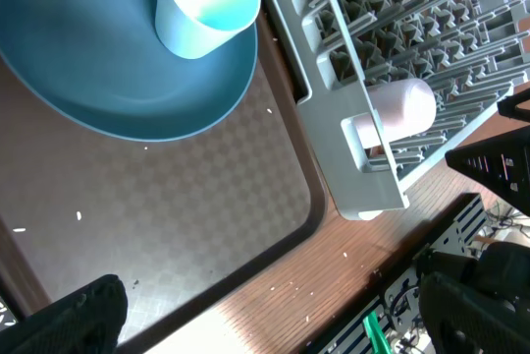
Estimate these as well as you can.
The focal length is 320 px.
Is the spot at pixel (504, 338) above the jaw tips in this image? no
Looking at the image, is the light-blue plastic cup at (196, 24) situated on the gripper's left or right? left
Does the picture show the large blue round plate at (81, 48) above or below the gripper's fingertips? above
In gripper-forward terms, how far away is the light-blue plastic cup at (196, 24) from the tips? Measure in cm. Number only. 18.3
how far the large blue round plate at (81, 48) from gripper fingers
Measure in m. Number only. 0.271
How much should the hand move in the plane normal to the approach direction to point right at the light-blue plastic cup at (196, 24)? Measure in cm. left 5.3 and up 7.0
